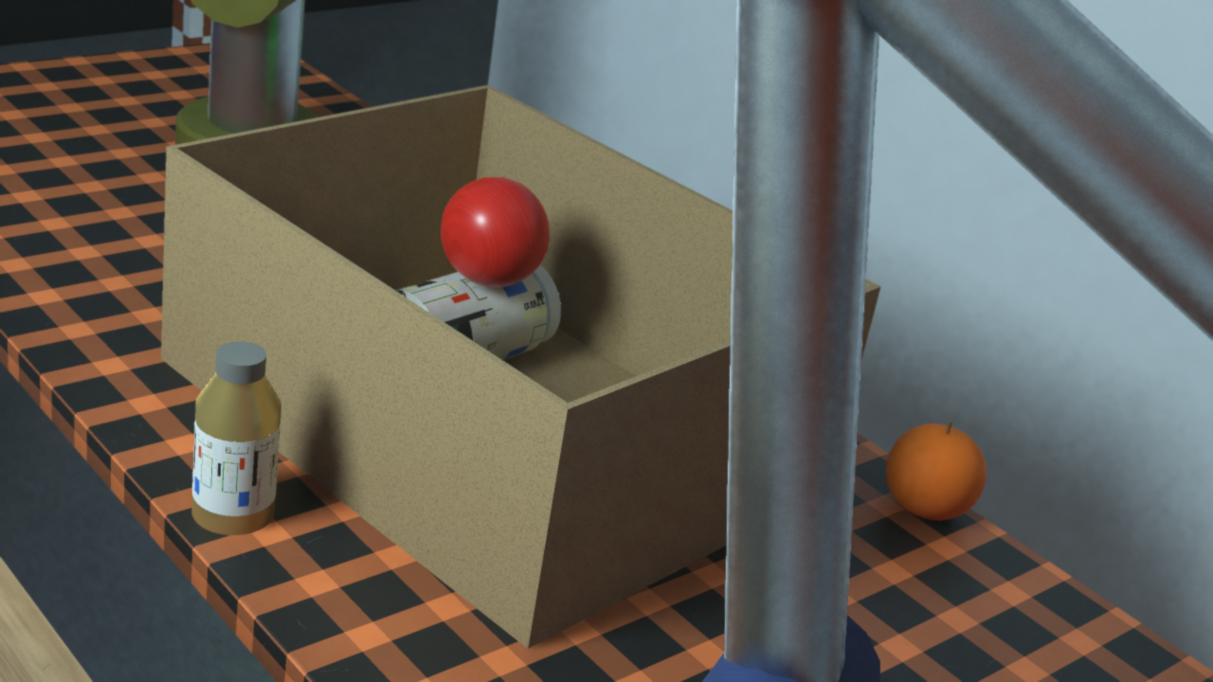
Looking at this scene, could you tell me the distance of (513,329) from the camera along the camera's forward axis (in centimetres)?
122.6

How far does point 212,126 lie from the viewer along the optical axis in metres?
1.506

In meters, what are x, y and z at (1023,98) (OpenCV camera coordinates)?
(0.160, -0.093, 0.623)

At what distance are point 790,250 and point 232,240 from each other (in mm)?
530

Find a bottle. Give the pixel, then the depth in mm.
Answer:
(236, 443), 997 mm

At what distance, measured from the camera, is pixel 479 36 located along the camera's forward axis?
451.0cm

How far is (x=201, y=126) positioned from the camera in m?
1.502

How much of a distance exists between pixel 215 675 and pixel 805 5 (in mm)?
1686

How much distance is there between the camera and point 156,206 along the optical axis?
4.661 feet

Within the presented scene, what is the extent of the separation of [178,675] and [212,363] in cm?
107.2

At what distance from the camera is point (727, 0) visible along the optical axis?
174.0 centimetres

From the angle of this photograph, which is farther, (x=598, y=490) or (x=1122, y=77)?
(x=598, y=490)

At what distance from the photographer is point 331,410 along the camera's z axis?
1.061m

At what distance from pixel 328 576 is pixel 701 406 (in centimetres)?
25.5

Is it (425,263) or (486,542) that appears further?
(425,263)

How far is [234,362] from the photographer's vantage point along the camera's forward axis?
985 mm

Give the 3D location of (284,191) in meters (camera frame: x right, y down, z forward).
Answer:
(-0.240, -0.111, 1.211)

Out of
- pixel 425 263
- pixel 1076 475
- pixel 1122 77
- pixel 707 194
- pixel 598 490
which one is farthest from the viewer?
pixel 707 194
